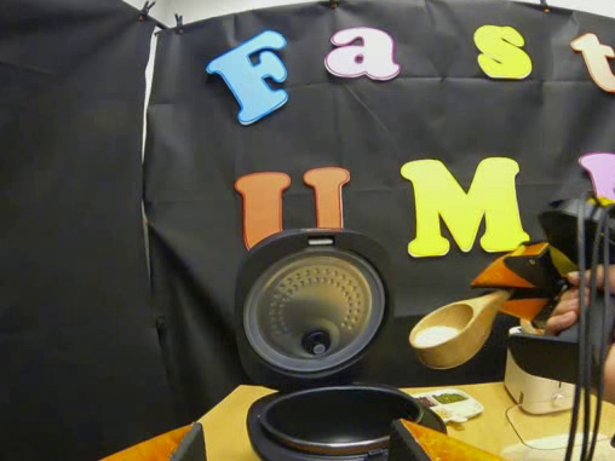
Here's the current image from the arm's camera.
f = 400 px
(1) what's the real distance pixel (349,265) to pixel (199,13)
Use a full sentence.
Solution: The distance from pixel (349,265) to pixel (199,13) is 124.4cm.
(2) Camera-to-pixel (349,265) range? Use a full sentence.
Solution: The camera sees pixel (349,265) at a depth of 51.2cm.
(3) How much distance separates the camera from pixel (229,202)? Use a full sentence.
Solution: Pixel (229,202) sits 104.7cm from the camera.
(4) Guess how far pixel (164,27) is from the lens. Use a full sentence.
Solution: Pixel (164,27) appears at a camera distance of 112.1cm.
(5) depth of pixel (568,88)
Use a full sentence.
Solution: Seen from the camera, pixel (568,88) lies at a depth of 88.5cm.
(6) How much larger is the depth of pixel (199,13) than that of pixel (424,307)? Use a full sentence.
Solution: Taking pixel (424,307) as the reference, pixel (199,13) is farther away by 23.4cm.
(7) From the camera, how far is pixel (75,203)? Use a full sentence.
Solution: The depth of pixel (75,203) is 84.9cm.
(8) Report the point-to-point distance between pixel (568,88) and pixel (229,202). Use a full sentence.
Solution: The actual distance between pixel (568,88) and pixel (229,202) is close to 107.4cm.
